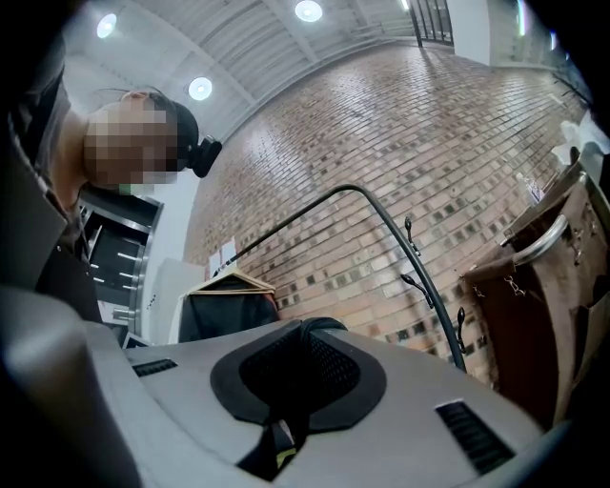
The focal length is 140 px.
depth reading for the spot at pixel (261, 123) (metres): 2.01
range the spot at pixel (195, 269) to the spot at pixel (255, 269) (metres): 0.82
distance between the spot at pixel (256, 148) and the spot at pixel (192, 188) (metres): 2.05
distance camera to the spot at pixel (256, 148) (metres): 1.64
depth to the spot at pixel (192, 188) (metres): 2.56
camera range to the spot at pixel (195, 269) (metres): 1.23
